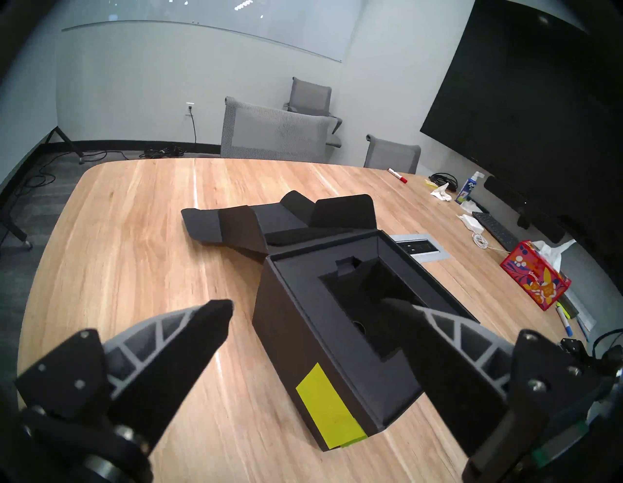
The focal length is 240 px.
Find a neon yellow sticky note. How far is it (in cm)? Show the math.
Position in the image: (329, 413)
Opposite edges: (304, 377), (348, 443)
Size in pixels = sqrt((348 - 304)^2 + (443 - 377)^2) = 79 px
Physical size ≈ 7.8 cm
Depth = focal length * physical size / size in pixels = 240 * 7.8 / 79 = 23.7 cm
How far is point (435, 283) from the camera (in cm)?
33.7
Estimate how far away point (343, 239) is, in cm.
36.1
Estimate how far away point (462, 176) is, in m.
1.360
